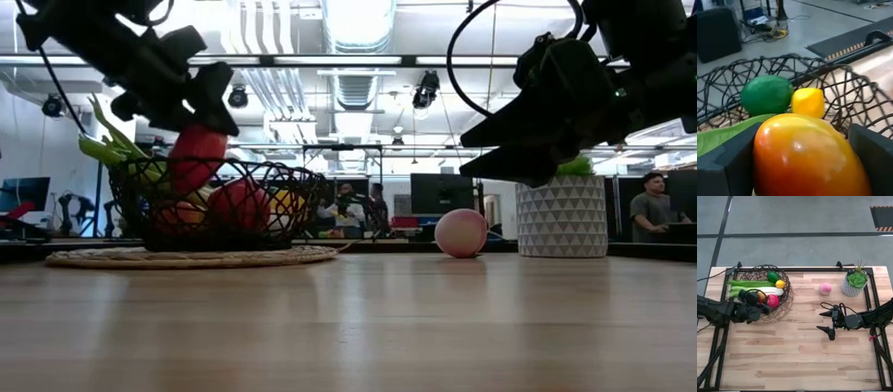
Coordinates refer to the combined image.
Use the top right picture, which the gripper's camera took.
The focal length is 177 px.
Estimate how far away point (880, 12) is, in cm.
332.6
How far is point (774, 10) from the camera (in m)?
3.46
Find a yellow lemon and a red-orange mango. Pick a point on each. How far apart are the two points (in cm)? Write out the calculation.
Yellow lemon: pixel (807, 101), depth ~ 24.5 cm
Red-orange mango: pixel (802, 158), depth ~ 7.3 cm
Offset in the image plane ~ 2.7 cm
Depth offset = 24.5 - 7.3 = 17.2 cm
Straight-line distance = sqrt(offset in the image plane**2 + depth offset**2) = sqrt(2.7**2 + 17.2**2) = 17.4 cm
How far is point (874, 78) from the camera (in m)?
0.43
